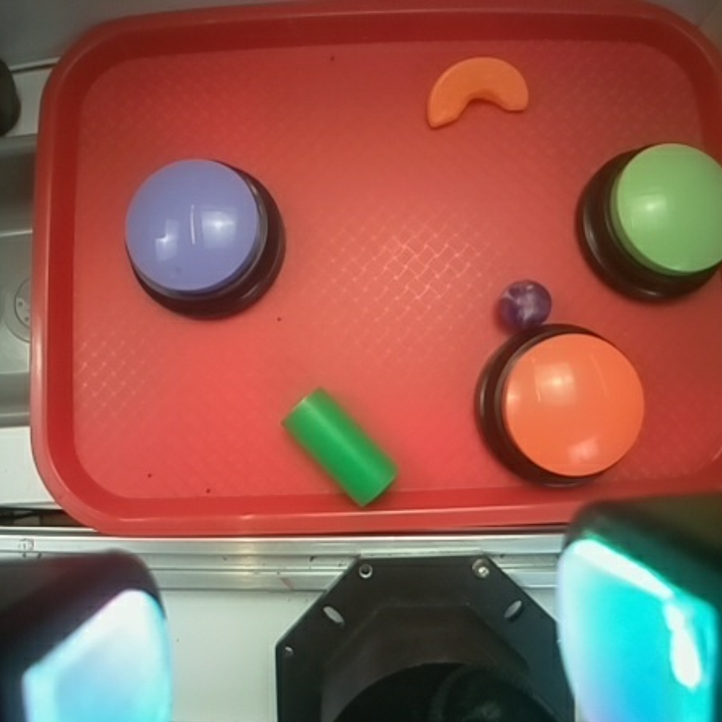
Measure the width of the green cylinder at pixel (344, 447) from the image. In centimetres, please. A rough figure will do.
3 cm
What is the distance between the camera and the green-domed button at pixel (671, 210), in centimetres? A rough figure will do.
27 cm
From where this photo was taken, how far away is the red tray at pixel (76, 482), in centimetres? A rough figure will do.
29 cm
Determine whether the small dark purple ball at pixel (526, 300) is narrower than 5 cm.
yes
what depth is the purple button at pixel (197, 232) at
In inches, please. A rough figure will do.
11 in
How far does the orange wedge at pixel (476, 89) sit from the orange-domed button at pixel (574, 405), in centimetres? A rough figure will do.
19 cm
